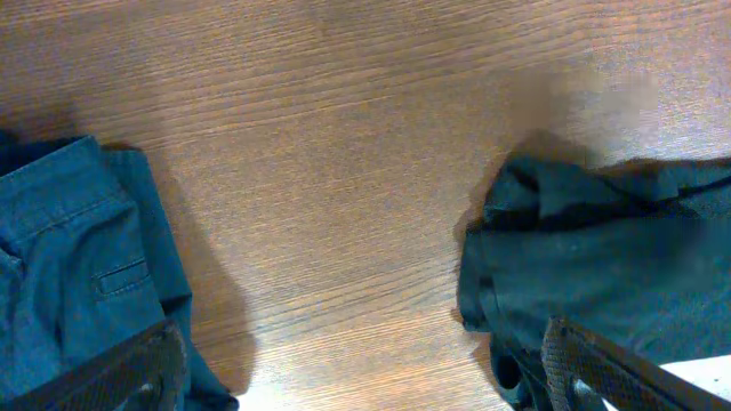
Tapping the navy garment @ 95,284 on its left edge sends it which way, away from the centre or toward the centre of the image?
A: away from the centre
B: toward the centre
B
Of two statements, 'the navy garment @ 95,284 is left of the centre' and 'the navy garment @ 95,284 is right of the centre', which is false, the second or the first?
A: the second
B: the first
A
